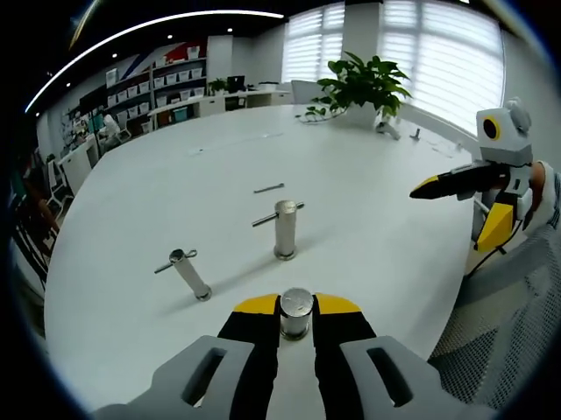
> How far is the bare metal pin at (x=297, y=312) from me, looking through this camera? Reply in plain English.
Roughly 0.09 m from the viewpoint.
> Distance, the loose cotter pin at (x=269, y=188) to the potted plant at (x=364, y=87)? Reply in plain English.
0.65 m
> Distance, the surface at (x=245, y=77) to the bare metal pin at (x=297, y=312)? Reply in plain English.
5.95 m
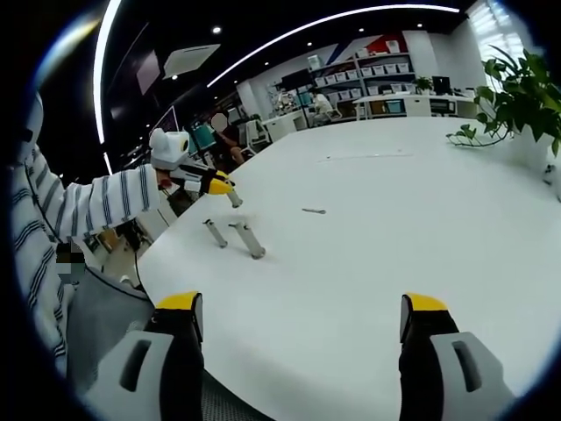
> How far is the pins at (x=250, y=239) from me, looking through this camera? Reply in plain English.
Roughly 0.27 m from the viewpoint.
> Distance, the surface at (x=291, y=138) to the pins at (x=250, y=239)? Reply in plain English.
0.89 m
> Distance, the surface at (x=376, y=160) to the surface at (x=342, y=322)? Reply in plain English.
0.41 m
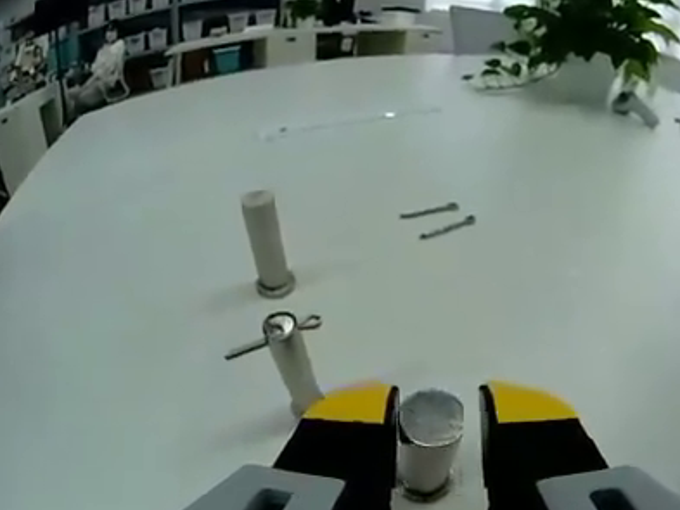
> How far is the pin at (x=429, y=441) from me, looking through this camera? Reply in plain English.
Roughly 0.09 m from the viewpoint.
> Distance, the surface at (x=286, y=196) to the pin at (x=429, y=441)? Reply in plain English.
0.28 m
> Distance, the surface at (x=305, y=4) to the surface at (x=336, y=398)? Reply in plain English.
3.44 m
